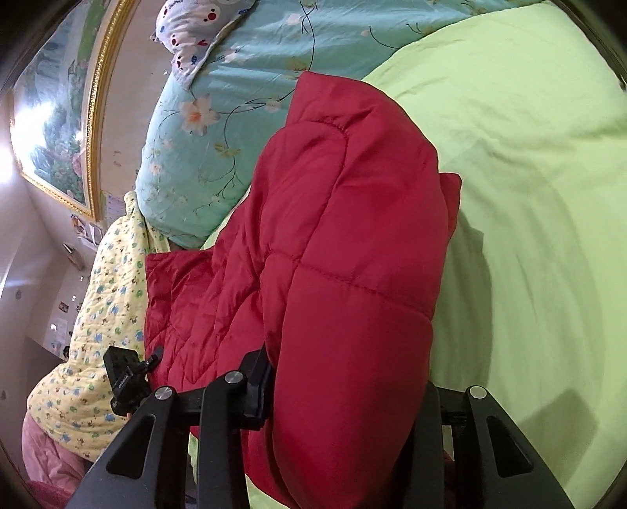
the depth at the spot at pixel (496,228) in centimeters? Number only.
13.8
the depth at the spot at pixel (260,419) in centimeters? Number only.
6.4
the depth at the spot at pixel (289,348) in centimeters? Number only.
7.5
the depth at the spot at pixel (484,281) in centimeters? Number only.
13.6
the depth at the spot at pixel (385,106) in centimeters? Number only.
9.6
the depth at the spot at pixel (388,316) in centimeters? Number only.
6.6
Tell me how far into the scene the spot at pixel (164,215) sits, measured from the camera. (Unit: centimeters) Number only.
71.0
